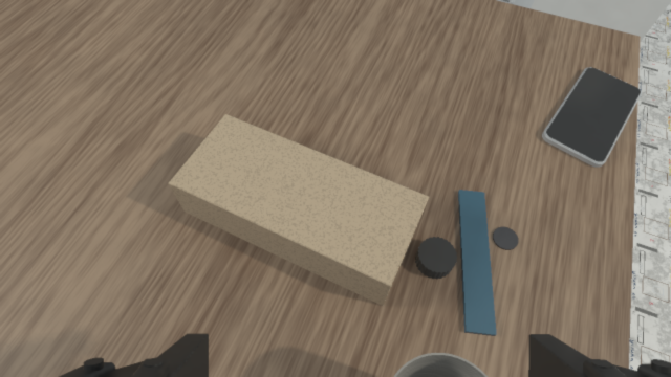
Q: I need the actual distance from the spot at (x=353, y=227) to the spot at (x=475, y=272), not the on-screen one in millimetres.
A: 124 mm
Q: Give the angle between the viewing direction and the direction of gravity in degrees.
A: 32 deg
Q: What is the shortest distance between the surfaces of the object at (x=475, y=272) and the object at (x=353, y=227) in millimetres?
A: 40 mm
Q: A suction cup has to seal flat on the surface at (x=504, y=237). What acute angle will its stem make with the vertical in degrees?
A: 0 deg
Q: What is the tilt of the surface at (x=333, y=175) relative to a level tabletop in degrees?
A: 0 deg
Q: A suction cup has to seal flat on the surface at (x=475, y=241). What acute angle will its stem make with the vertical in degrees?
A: 0 deg
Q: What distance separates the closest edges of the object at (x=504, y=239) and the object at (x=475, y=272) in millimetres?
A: 6 mm
